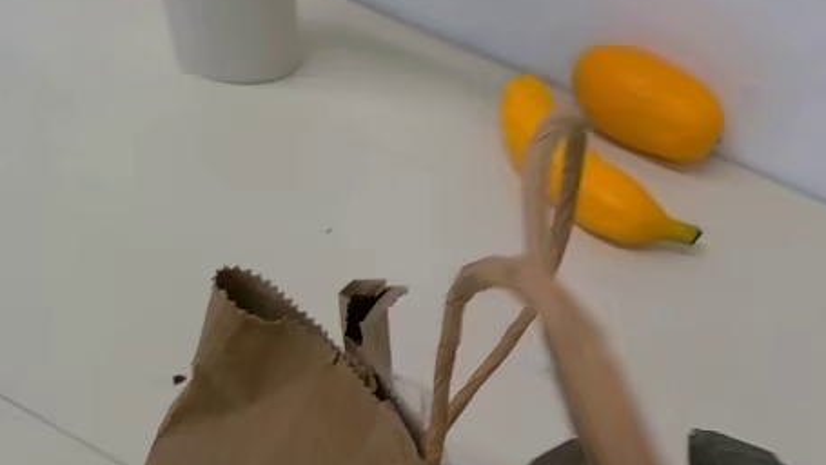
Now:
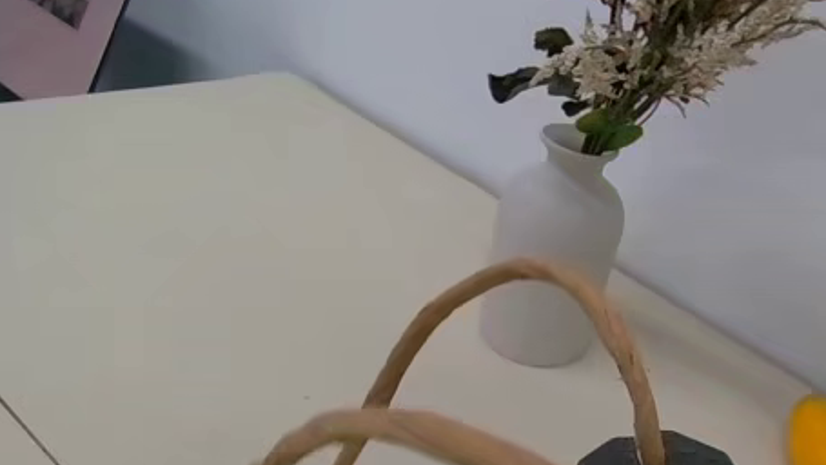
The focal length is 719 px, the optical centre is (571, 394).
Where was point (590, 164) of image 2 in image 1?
out of view
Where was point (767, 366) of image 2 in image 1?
[491, 63]
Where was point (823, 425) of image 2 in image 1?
[526, 95]
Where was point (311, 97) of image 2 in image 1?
out of view
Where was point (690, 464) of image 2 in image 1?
on the gripper
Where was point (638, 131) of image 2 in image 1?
out of view
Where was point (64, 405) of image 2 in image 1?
out of view
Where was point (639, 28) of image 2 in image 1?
out of view
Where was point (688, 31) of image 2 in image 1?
out of view
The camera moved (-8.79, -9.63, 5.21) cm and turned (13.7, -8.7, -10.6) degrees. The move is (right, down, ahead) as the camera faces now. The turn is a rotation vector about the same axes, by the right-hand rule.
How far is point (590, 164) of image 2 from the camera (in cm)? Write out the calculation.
Same point in image 1: out of view, so can't triangulate
Estimated depth ≈ 39.6 cm
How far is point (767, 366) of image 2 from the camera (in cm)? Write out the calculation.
Same point in image 1: (491, 63)
Lens distortion: small
With the camera's turn undone = (491, 63) rotated by (-13.7, 8.7, 10.6) degrees = (645, 255)
Shift in x = 645 - 767 = -122 px
Pixels from centre = 645 - 571 = 74 px
Depth = (focal length · move right - pixels from centre · move ahead) / shift = (719 · (-8.79) - 74 · 5.21) / (-122) = (-6320.01 - 385.54) / (-122) = -6705.55 / (-122) = 55.0 cm
